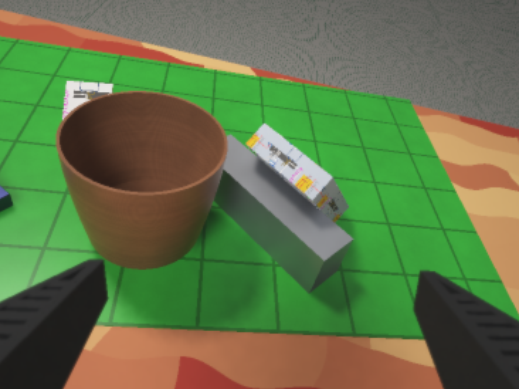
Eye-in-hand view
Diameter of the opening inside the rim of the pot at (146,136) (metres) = 0.101
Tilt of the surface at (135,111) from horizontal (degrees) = 86
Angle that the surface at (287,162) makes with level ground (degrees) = 40
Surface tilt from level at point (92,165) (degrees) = 82
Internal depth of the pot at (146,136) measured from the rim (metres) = 0.078
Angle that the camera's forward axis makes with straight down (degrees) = 46
